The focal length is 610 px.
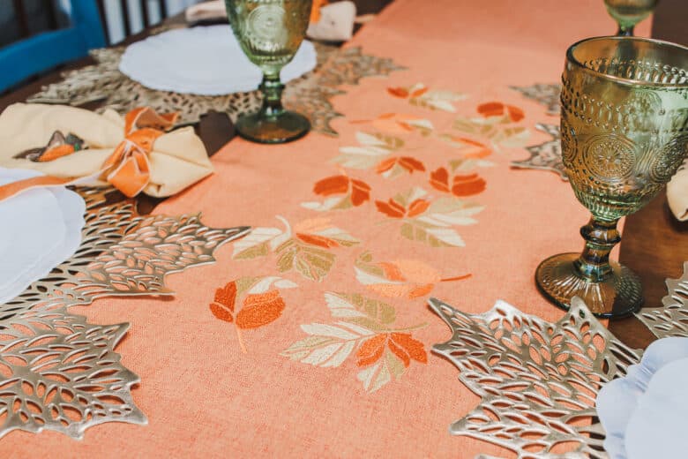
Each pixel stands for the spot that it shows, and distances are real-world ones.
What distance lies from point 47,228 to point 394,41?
2.78 ft

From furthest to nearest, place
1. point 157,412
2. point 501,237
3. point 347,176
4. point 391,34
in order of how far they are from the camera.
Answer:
point 391,34 > point 347,176 > point 501,237 > point 157,412

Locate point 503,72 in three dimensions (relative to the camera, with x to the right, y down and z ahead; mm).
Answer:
(289, -284, 1098)

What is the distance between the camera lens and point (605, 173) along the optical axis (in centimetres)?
48

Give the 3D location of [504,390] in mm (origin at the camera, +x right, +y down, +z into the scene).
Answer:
(116, 117, 439)

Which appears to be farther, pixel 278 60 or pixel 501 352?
pixel 278 60

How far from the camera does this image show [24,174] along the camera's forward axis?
0.65 metres

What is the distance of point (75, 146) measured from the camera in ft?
2.40

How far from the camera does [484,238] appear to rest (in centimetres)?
64

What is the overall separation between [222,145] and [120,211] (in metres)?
0.22

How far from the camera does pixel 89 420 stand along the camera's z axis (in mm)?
408

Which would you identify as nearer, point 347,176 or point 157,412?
point 157,412

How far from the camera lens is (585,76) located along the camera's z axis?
45 cm

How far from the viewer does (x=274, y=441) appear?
41 cm

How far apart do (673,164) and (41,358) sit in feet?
1.67

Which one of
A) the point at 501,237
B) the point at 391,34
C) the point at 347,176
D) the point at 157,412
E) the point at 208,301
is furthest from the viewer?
the point at 391,34

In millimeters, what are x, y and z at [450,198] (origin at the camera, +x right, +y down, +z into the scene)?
(125, -37, 714)

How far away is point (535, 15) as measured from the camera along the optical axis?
1.44 metres

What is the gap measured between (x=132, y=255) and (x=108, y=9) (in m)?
2.94

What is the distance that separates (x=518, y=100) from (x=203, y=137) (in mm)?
507

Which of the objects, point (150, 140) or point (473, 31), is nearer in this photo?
point (150, 140)

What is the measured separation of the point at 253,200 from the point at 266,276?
0.50 ft

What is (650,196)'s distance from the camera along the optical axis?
0.50 metres
